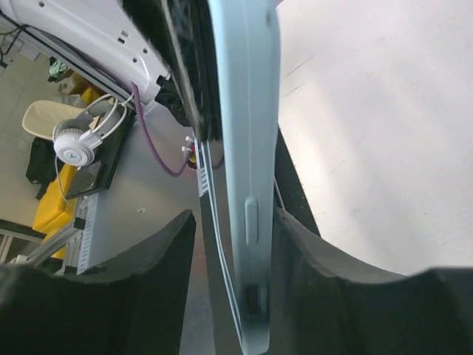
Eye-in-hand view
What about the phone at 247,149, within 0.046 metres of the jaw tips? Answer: no
